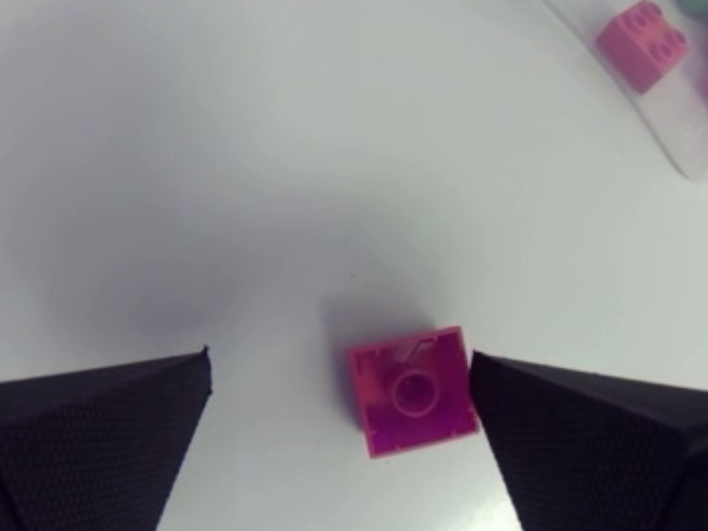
* **the red duplo brick at (x=414, y=390) to the surface at (x=166, y=285) straight line:** 9 cm
* **sensor-to-surface at (x=181, y=243) distance:** 14 cm
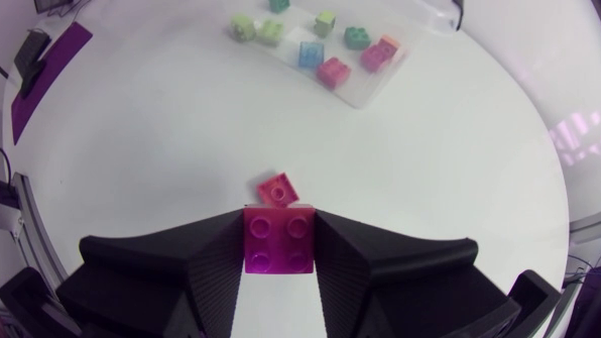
* **the surface at (x=406, y=45) to the magenta-red brick at (x=278, y=248) straight line:** 17 cm
* **sensor-to-magenta-red brick at (x=278, y=248) distance:** 10 cm
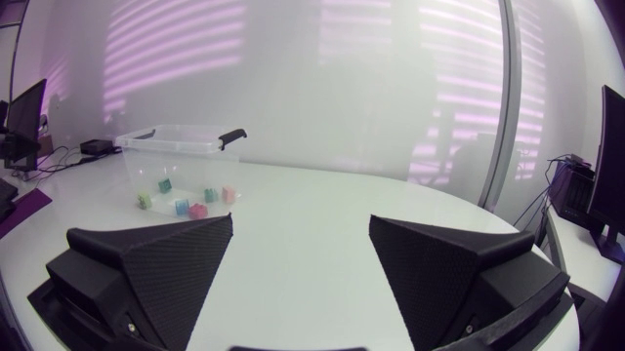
* **the container at (x=176, y=146) to the surface at (x=248, y=278) straight line:** 25 cm
* **sensor-to-container at (x=176, y=146) distance:** 34 cm
